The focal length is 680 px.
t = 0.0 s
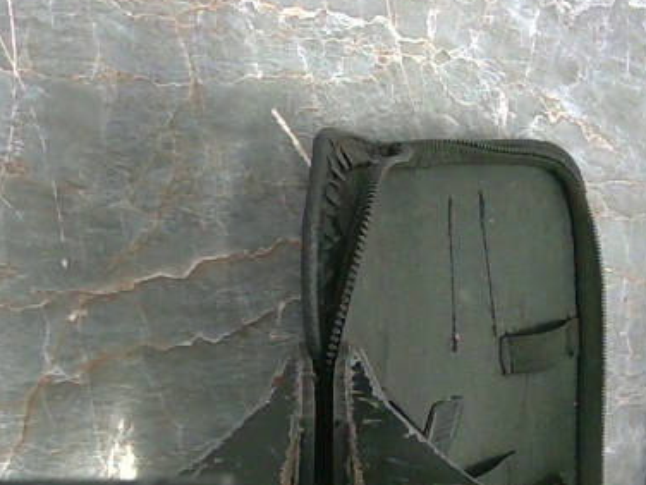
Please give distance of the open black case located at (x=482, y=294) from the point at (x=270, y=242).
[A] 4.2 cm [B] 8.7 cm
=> B
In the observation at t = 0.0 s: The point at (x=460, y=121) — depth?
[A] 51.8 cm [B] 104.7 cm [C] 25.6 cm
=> C
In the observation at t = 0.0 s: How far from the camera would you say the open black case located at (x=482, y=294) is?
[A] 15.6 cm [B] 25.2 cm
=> B
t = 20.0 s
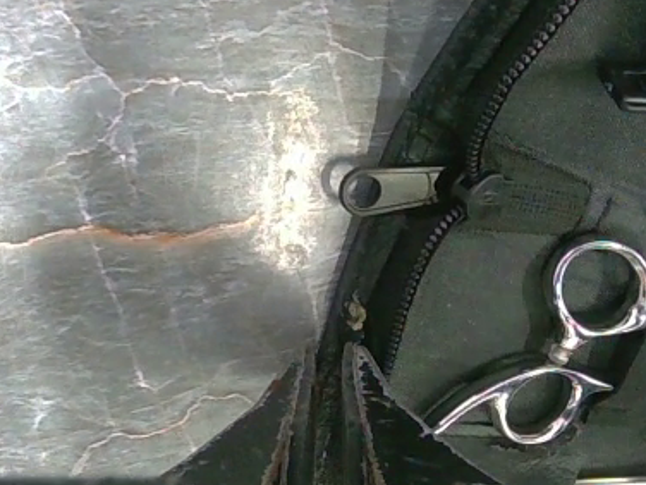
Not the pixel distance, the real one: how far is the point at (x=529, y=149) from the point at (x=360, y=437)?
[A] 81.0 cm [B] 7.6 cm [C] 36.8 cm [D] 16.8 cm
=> B
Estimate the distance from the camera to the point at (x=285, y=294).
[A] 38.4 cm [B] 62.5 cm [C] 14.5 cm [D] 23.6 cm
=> C
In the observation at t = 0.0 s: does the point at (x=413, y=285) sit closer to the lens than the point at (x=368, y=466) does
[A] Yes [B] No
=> B
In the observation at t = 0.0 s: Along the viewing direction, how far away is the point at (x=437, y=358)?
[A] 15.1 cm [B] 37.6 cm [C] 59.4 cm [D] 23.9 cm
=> D
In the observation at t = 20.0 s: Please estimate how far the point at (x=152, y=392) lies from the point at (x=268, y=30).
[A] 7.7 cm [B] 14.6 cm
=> A
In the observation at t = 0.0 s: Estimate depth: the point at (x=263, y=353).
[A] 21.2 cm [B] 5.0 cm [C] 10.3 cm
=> A
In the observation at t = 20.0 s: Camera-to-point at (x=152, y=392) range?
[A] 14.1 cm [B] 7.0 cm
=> A
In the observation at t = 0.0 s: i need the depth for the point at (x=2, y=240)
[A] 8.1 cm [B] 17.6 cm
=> B
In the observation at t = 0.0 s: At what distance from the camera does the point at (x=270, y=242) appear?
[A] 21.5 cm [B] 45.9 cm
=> A
